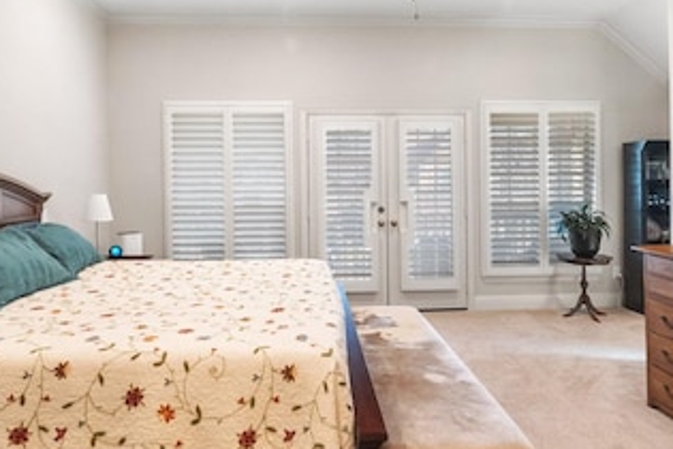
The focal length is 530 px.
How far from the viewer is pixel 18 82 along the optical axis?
11.2 feet

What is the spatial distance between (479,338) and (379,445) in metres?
2.95

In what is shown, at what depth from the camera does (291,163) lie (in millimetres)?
5098

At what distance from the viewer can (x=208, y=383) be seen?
5.48ft

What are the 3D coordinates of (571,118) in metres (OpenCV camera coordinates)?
(2.32, -1.07, 5.23)

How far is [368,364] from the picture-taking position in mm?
2372

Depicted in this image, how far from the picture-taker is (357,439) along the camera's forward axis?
5.40ft

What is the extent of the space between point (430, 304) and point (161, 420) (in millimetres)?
3935

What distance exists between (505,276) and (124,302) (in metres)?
3.90

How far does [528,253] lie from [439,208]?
3.27 ft

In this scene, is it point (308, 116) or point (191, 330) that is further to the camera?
point (308, 116)

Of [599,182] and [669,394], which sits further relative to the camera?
[599,182]

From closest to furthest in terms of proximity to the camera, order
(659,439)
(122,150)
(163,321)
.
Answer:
(163,321)
(659,439)
(122,150)

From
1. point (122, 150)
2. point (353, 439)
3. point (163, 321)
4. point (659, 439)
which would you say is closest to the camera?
point (353, 439)

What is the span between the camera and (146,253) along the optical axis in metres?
5.05

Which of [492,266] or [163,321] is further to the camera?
[492,266]

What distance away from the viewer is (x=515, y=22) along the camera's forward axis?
512cm

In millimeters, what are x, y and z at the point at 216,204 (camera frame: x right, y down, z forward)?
(-1151, -215, 5083)

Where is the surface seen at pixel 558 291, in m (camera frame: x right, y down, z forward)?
(2.20, 0.64, 5.36)

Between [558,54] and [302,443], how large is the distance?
4.84m

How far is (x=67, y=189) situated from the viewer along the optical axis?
13.7 ft

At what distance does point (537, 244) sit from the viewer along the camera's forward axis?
530 cm

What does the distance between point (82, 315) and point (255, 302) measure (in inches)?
27.7
